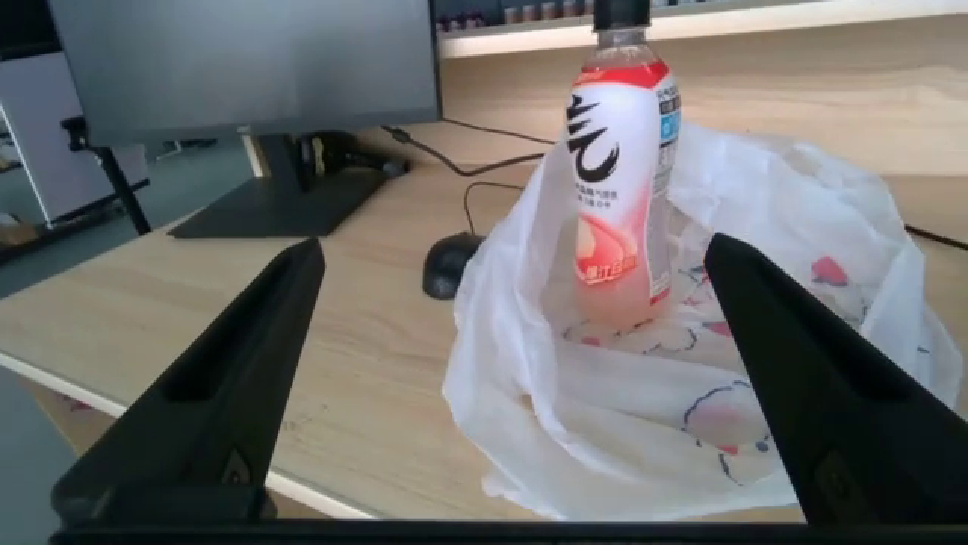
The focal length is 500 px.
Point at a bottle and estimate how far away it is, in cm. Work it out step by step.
Pixel: (623, 106)
Endpoints: (572, 165), (672, 165)
Size in pixels = 672 - 572 = 100 px
Real size: about 5.9 cm
Distance = focal length * real size / size in pixels = 500 * 5.9 / 100 = 29.5 cm
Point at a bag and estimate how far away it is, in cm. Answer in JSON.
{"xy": [610, 417], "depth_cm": 26.4}
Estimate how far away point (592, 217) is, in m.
0.311
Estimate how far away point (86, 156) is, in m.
0.787
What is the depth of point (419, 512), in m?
0.253
